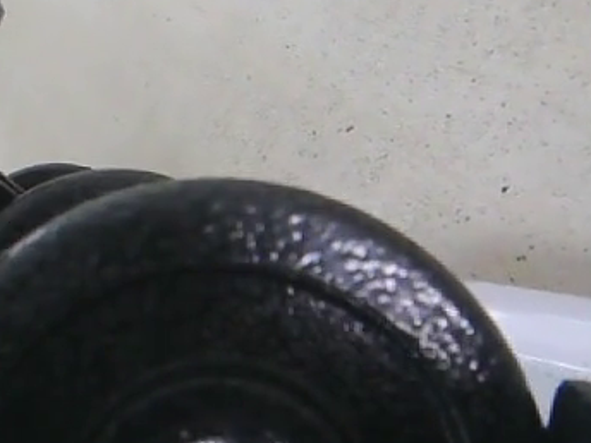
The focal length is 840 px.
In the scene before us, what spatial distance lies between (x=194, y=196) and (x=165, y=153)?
0.287 meters

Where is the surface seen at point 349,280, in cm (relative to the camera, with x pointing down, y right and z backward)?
(0.8, 0.7, -10.8)

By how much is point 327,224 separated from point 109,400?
3.8cm

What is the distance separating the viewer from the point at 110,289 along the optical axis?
107 mm

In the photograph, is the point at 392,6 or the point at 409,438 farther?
the point at 392,6

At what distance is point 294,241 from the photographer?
0.350ft

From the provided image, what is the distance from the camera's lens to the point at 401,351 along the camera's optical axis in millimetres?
112

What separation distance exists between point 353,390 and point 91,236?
0.040 meters

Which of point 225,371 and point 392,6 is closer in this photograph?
point 225,371

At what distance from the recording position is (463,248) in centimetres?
25.2

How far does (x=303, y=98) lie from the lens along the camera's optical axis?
1.050 ft

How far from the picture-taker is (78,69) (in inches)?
18.88

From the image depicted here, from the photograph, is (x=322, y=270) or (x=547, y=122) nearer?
(x=322, y=270)

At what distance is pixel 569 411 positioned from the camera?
0.366ft

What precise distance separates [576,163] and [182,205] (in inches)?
6.01

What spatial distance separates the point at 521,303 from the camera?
0.224 m

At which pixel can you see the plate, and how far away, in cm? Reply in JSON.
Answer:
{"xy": [366, 299], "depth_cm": 10.9}

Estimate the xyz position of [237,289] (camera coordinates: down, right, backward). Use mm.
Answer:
(9, -7, -108)
